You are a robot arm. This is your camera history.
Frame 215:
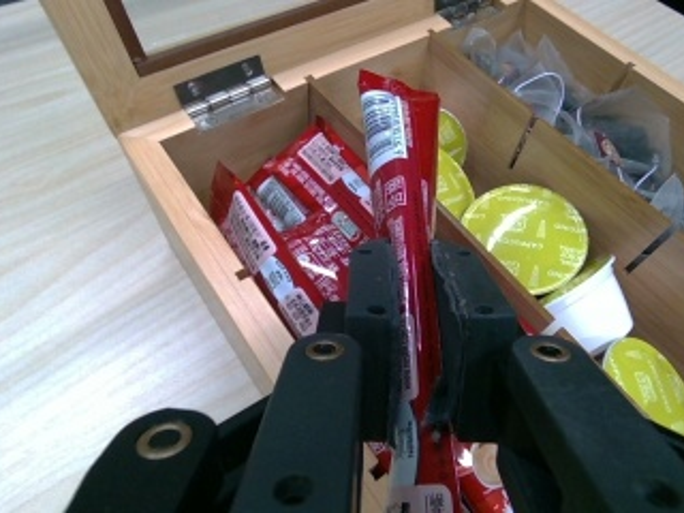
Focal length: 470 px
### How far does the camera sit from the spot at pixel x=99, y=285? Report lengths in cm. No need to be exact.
23 centimeters

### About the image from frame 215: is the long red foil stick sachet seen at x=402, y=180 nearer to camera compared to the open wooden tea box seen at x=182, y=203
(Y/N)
Y

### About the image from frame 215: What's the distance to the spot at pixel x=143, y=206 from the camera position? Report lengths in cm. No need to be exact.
25 centimeters

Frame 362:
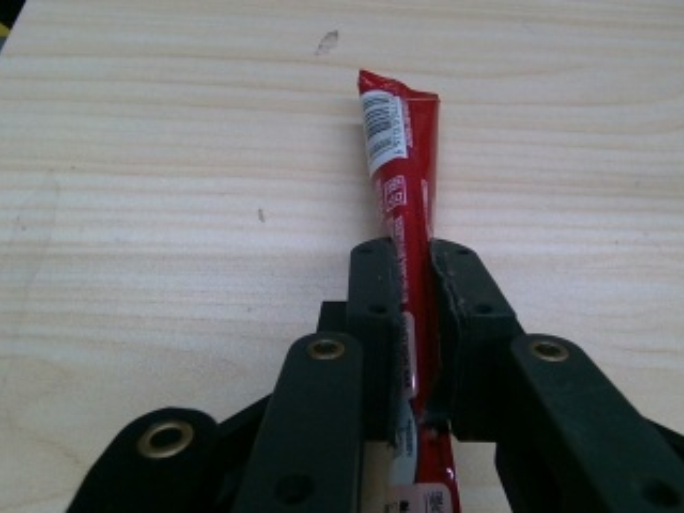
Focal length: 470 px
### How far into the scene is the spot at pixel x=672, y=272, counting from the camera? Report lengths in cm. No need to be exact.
13 centimeters

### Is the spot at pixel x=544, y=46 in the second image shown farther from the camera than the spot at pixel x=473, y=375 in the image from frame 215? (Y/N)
Y

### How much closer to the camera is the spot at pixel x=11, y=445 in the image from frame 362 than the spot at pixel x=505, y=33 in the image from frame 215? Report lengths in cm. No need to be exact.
14 centimeters

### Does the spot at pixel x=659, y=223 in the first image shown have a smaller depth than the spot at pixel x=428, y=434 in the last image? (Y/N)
N

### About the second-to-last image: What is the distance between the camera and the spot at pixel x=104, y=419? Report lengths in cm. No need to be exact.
19 centimeters

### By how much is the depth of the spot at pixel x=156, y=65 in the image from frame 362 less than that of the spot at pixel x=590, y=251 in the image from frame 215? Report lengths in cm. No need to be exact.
3 centimeters

